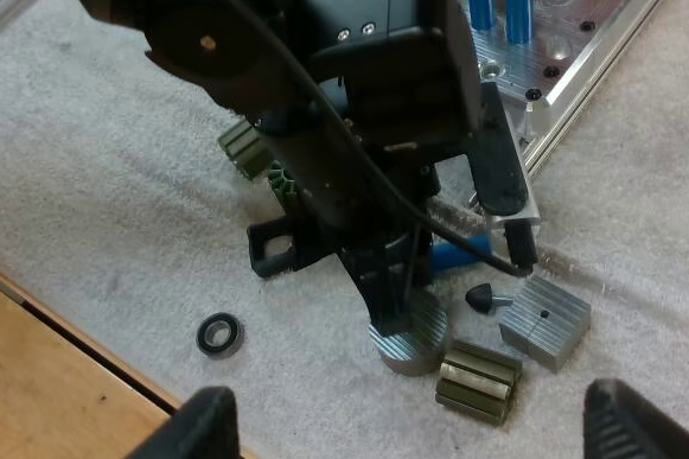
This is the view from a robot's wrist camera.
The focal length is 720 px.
[request] Check whether the width of the grey block is under 0.06 m.
[reply] Yes
